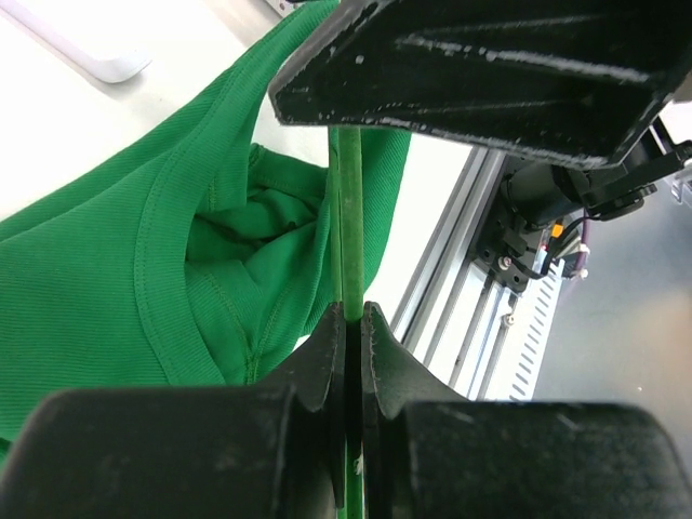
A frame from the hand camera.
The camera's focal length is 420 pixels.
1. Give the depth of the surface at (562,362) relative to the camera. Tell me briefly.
Around 41.1cm.
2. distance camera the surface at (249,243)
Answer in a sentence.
The camera is 28.5cm from the surface at (249,243).
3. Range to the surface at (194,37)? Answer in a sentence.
I'd say 32.0cm.
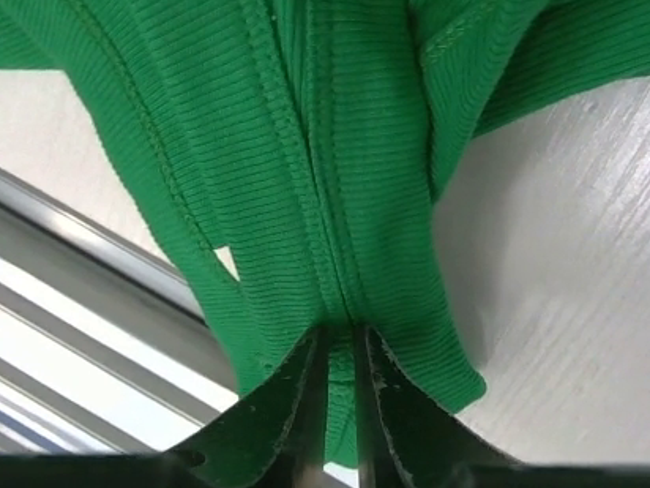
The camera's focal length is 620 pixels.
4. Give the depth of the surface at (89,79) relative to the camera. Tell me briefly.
Around 14.1cm.
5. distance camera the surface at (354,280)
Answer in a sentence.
The camera is 13.4cm from the surface at (354,280).
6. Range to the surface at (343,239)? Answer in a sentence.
I'd say 12.9cm.
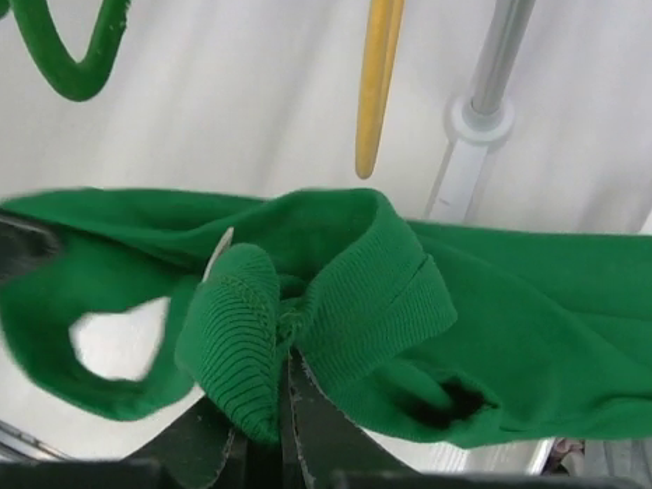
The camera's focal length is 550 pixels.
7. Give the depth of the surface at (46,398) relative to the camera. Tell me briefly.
Around 50.1cm.
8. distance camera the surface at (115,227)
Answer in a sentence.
The camera is 21.8cm from the surface at (115,227).
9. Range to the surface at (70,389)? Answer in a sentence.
I'd say 22.5cm.
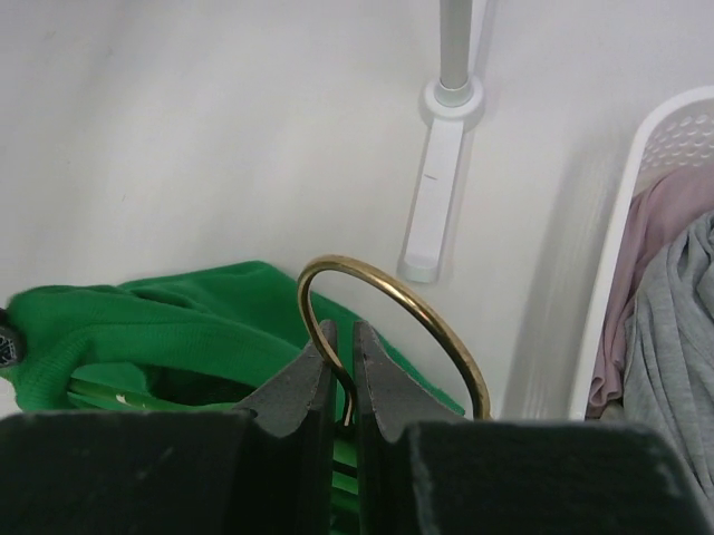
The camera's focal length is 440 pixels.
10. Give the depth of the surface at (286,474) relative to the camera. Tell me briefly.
Around 4.3cm.
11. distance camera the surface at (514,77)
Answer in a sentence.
The camera is 43.5cm from the surface at (514,77).
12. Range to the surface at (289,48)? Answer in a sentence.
I'd say 48.0cm.
